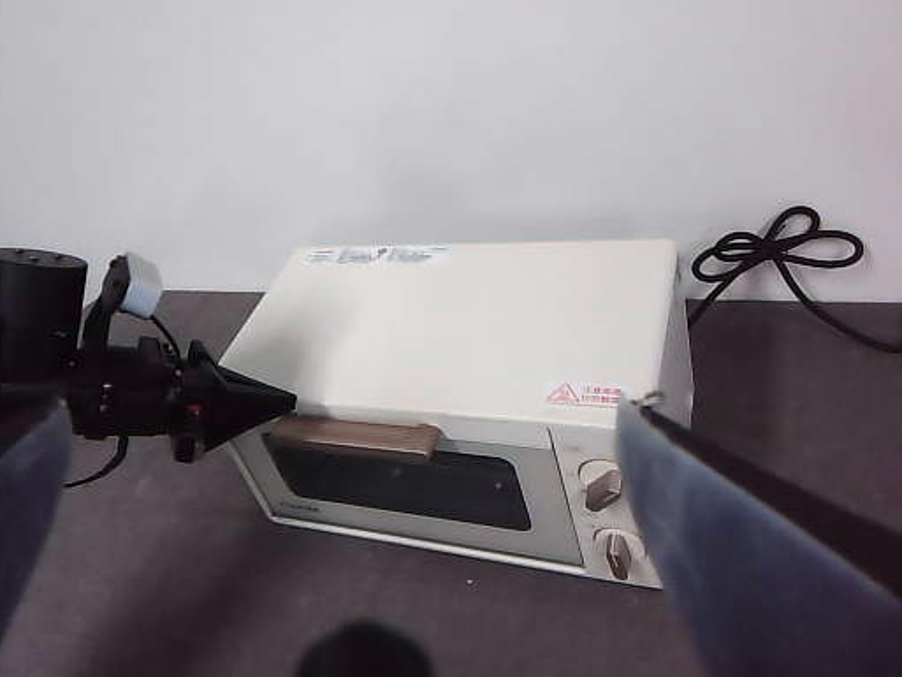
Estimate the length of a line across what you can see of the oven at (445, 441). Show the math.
Real size ≈ 26.7 cm
Opposite edges: (427, 548), (479, 245)
Size in pixels = √((479 − 427)² + (548 − 245)²) = 307 px
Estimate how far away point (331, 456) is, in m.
0.650
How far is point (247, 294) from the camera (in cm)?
114.3
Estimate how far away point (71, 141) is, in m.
1.097
